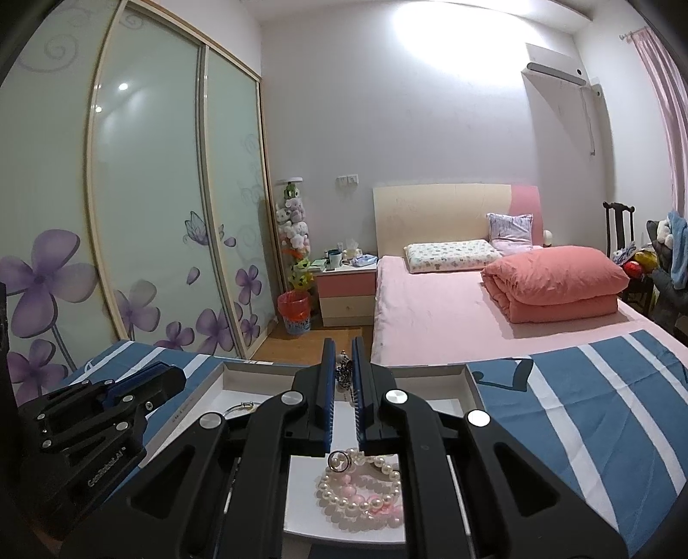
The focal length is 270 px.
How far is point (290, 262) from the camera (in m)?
2.14
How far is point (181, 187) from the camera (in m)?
1.12
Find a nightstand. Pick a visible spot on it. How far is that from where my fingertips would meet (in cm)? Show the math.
Where the fingertips would meet: pixel (346, 352), depth ~ 12.9 cm
Nightstand: pixel (345, 288), depth ~ 189.5 cm
Ahead = object depth - fingertip depth = 189.5 - 12.9 = 176.6 cm
Right of the fingertips ~ 0.8 cm
Down from the fingertips ~ 2.9 cm
Straight-line distance = sqrt(ahead**2 + right**2 + down**2) = sqrt(176.6**2 + 0.8**2 + 2.9**2) = 176.6 cm
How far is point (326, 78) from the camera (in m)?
1.75
